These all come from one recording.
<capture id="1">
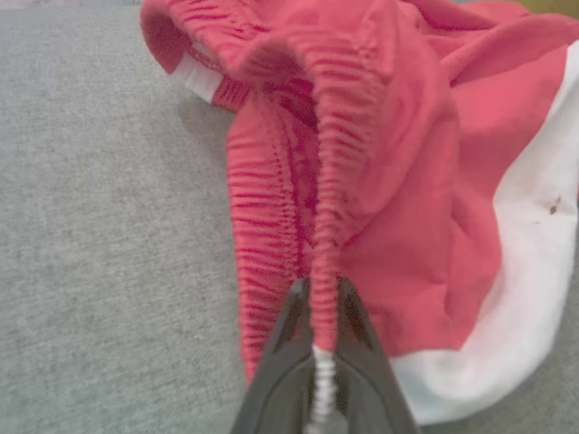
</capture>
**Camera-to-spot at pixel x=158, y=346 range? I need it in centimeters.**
Somewhere near 10.2cm.

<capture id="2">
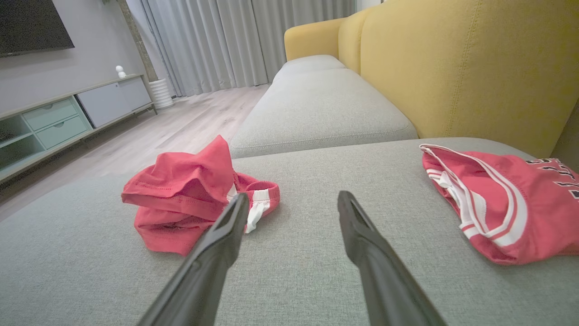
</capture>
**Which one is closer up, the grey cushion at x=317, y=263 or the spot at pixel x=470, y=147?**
Going with the grey cushion at x=317, y=263.

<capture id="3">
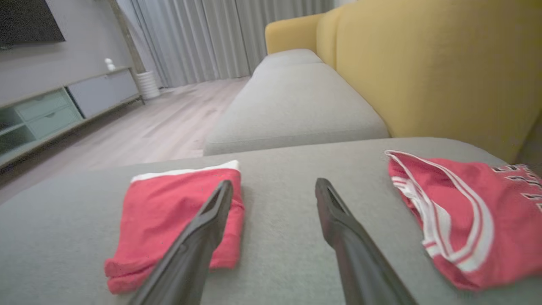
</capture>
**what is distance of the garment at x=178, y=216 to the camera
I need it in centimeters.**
That's 25.1cm.

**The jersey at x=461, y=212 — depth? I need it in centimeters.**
The depth is 21.3cm.

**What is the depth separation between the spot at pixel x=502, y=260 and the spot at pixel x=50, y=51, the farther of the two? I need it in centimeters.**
The gap is 178.5cm.

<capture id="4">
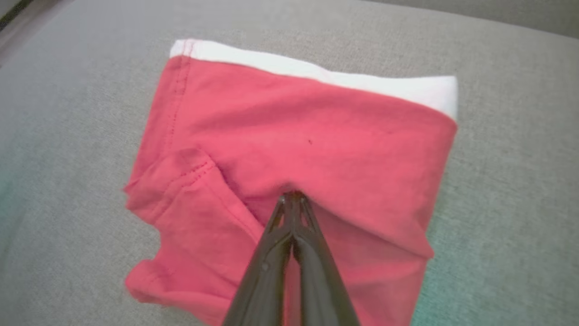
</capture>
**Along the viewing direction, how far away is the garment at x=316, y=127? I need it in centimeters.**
Estimated at 10.8cm.

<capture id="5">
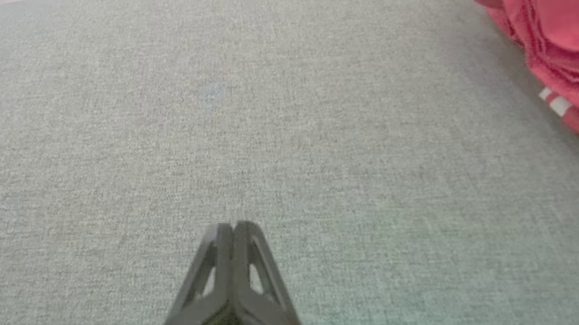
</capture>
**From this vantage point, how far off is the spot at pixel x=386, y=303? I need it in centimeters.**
The camera is 15.5cm from the spot at pixel x=386, y=303.

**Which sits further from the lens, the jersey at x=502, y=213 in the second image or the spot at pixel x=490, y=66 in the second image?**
The spot at pixel x=490, y=66 in the second image lies farther out.

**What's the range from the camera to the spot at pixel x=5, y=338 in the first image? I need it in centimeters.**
The spot at pixel x=5, y=338 in the first image sits about 10.0cm away.

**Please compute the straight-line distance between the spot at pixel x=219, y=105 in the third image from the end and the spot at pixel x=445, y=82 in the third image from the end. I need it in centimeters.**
Straight line: 206.2cm.

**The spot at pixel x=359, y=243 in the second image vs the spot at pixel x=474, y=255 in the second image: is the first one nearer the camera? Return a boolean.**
True

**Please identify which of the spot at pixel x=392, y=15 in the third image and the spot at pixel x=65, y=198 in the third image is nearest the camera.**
The spot at pixel x=65, y=198 in the third image is nearer the lens.

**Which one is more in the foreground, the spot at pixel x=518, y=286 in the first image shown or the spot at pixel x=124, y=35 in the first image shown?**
The spot at pixel x=518, y=286 in the first image shown is closest.

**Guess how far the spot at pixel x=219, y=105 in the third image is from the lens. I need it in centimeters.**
Looks like 221.6cm.

